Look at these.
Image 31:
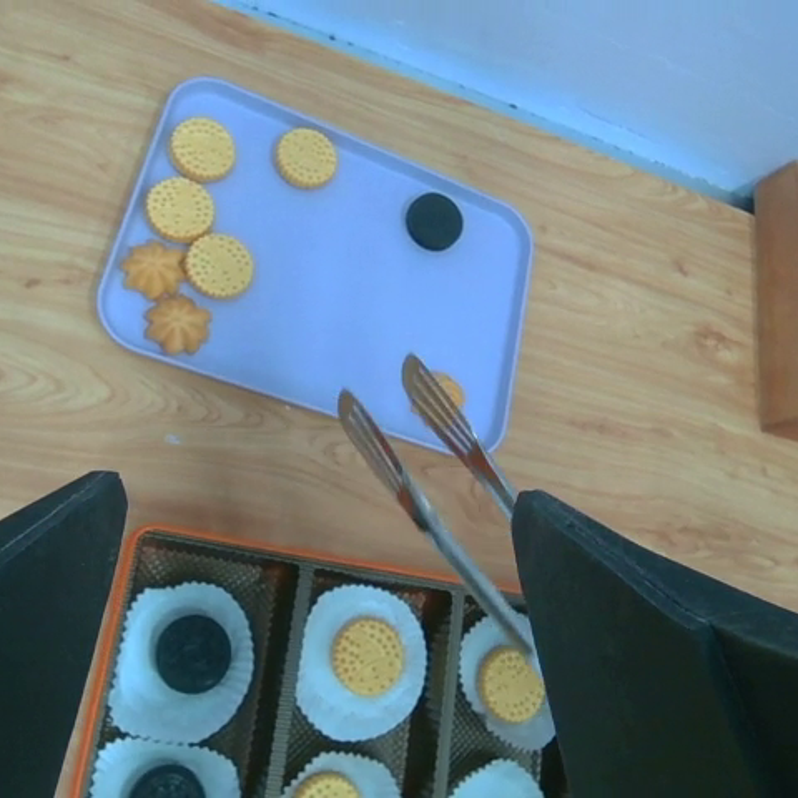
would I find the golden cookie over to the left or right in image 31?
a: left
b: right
a
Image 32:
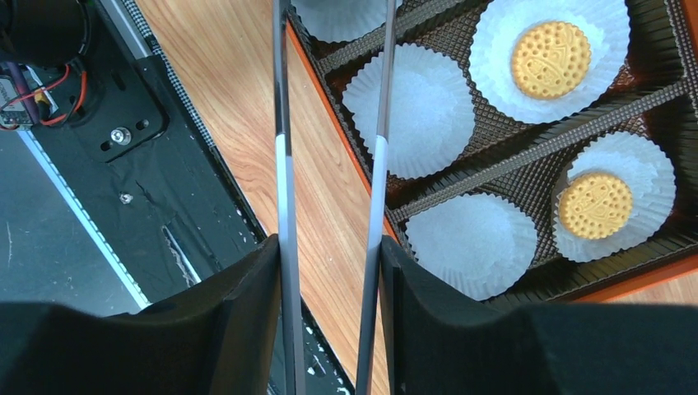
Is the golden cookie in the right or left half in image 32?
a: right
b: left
a
